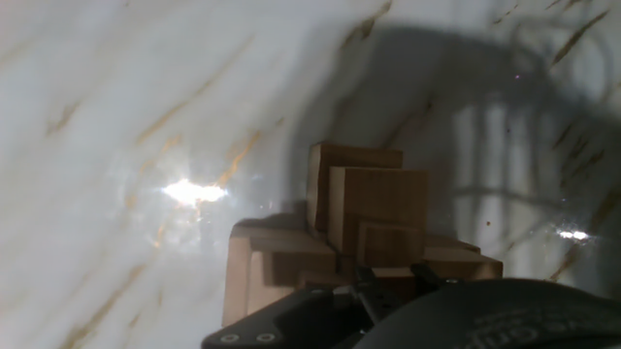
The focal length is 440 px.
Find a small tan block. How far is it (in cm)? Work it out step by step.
Pixel: (391, 243)
Opposite edges: (358, 243), (423, 249)
Size in the image = sqrt((423 - 358)^2 + (249 - 243)^2) = 65 px
Actual size: about 3.6 cm
Distance = focal length * actual size / size in the image = 440 * 3.6 / 65 = 24.4 cm
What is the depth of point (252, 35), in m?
0.34
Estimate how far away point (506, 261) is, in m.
0.38
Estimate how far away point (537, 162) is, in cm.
38.2
